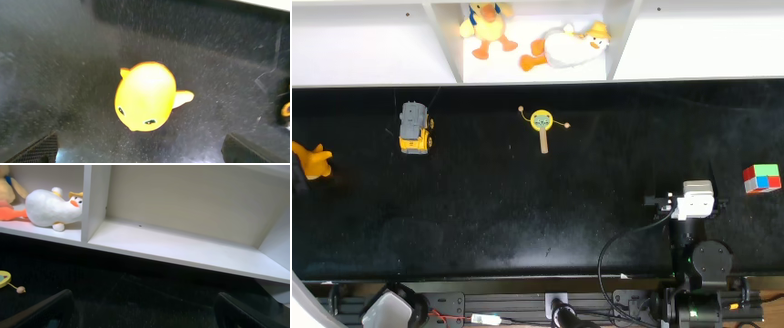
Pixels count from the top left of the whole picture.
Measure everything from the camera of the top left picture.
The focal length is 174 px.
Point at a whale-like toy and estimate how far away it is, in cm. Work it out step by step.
Location: (146, 96)
Edges: (118, 116), (171, 72)
Size in the image = sqrt((171 - 118)^2 + (116 - 72)^2) = 69 px
Physical size ≈ 7.0 cm
Distance = focal length * physical size / size in the image = 174 * 7.0 / 69 = 17.7 cm
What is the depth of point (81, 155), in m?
0.29
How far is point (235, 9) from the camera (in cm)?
30.9
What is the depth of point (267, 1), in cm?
21.2
